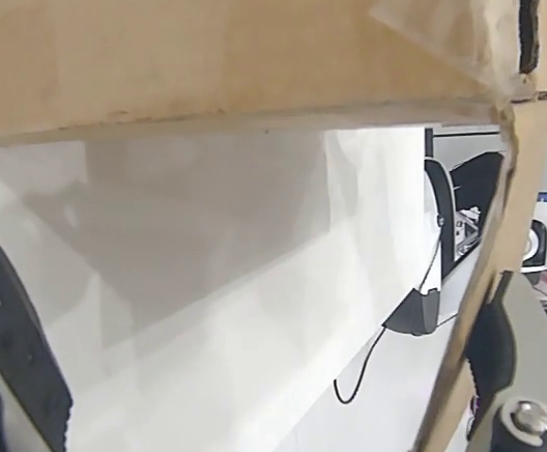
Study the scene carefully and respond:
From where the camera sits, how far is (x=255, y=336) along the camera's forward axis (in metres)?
0.329

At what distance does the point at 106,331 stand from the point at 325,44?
0.547 feet

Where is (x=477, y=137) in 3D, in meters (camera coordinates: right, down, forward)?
(1.194, -0.519, 2.974)

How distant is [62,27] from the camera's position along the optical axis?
12.8cm

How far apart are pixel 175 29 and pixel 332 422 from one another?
2177mm

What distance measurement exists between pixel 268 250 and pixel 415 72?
255 millimetres

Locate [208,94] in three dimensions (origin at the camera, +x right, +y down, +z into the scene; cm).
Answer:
(-1.4, -2.9, 11.2)

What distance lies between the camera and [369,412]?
2.468 meters

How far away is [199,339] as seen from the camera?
277mm

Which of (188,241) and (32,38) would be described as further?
(188,241)

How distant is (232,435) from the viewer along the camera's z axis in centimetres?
30.7

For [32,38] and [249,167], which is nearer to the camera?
[32,38]

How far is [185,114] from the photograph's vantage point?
0.116 m

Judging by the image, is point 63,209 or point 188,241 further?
point 188,241

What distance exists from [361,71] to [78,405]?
7.08 inches

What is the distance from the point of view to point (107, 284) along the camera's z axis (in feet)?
0.708

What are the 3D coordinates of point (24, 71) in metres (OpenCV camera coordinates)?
(-0.071, -0.044, 0.138)

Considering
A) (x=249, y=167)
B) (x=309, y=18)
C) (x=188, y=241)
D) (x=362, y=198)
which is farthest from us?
(x=362, y=198)

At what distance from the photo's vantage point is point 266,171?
335 mm

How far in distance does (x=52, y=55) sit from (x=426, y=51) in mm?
97

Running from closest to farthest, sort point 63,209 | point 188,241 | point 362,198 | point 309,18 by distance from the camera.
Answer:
point 309,18 → point 63,209 → point 188,241 → point 362,198

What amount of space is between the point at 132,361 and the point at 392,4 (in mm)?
194

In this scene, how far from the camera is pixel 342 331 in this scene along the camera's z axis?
0.469m
